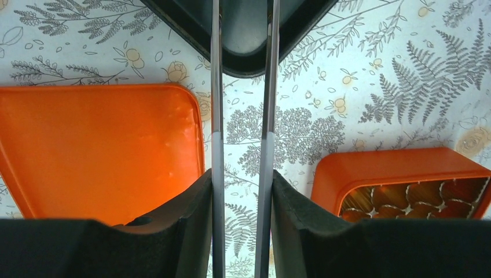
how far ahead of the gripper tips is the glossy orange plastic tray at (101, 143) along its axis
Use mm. 71 mm
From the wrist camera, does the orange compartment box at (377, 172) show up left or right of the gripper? right
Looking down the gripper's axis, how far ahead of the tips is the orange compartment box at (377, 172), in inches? 2.2 in
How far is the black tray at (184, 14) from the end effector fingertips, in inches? 5.5 in
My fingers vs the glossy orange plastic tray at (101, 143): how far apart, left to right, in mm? left 139 mm
